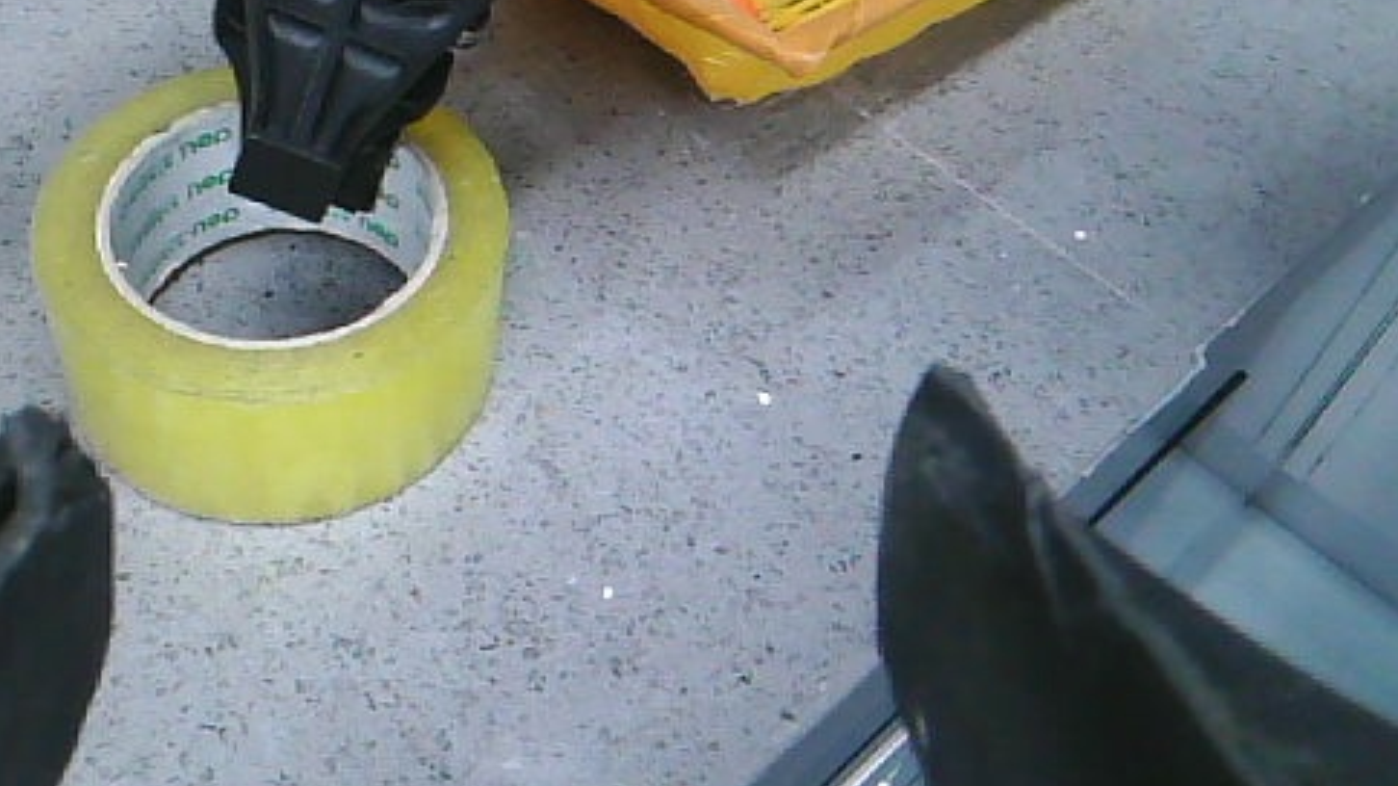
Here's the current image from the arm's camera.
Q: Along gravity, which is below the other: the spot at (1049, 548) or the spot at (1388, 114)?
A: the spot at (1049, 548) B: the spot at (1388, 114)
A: B
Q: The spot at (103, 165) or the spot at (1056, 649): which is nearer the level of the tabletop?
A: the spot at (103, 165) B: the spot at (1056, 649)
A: A
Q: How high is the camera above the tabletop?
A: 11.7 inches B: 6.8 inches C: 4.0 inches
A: A
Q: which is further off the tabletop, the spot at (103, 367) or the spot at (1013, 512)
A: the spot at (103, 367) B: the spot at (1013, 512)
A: B
